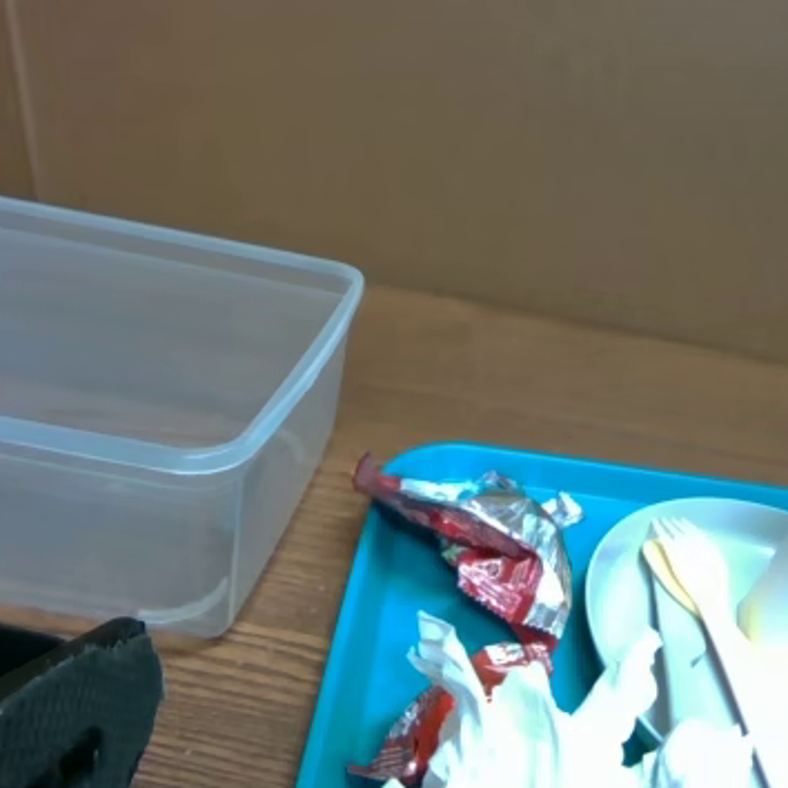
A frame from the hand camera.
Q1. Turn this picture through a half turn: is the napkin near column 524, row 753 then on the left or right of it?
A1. left

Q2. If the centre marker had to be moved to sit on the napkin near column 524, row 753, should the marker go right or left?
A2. right

